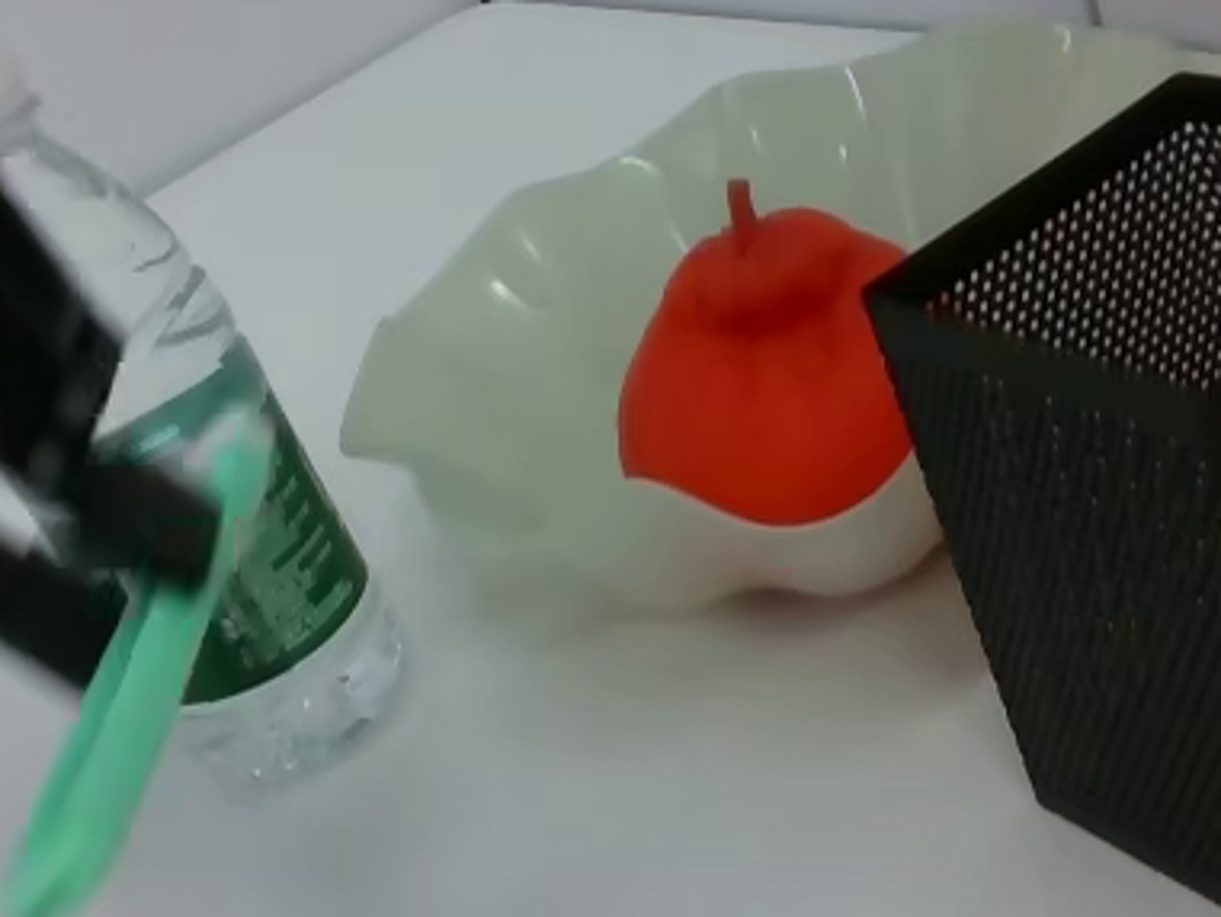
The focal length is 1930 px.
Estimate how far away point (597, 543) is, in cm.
40.3
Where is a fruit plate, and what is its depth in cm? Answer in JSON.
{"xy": [527, 386], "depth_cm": 51.3}
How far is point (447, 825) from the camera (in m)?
0.41
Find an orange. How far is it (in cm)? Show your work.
Pixel: (770, 370)
Opposite edges: (728, 515), (842, 222)
Span in the image = sqrt((842 - 728)**2 + (515 - 222)**2) = 314 px
True span ~ 6.9 cm
Distance = focal length * true span / span in the image = 1930 * 6.9 / 314 = 42.4 cm
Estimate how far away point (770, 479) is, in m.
0.40
